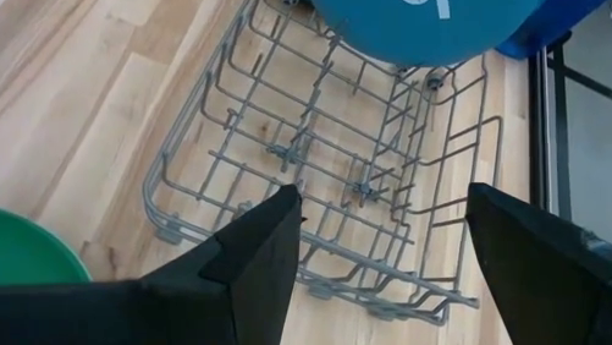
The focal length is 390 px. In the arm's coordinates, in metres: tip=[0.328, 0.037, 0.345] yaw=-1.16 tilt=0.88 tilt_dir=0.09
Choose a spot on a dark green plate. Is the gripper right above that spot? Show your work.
Dark green plate: pixel (6, 251)
Spot straight below the gripper: (233, 289)
Offset right in the image: about -0.187 m
Offset up in the image: about 0.019 m
Image right, in the arm's axes = (cos(yaw), sin(yaw)) = (cos(-1.16), sin(-1.16)) = (0.399, -0.917)
Image up, in the arm's axes = (-sin(yaw), cos(yaw)) = (0.917, 0.399)
Move = offset right * image right + offset up * image up = -0.187 * (0.399, -0.917) + 0.019 * (0.917, 0.399) = (-0.057, 0.179) m
Goal = tip + move = (0.328, 0.037) + (-0.057, 0.179) = (0.271, 0.216) m
Length of the move = sqrt((-0.057)^2 + 0.179^2) = 0.188 m
Lined up (within 0.02 m)? 0.188 >= 0.02, so no
